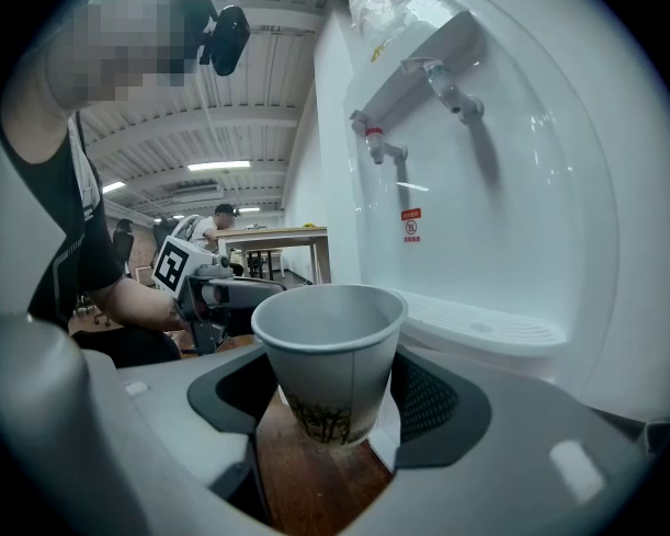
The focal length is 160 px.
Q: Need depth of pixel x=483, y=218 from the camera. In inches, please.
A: 4.8 inches
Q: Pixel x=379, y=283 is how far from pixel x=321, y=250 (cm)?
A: 180.2 centimetres
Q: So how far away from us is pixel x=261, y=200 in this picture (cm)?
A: 449.0 centimetres
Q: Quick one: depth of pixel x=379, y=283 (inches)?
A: 10.6 inches
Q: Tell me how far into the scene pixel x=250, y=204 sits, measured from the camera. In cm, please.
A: 445.1 centimetres
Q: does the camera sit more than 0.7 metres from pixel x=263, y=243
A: yep
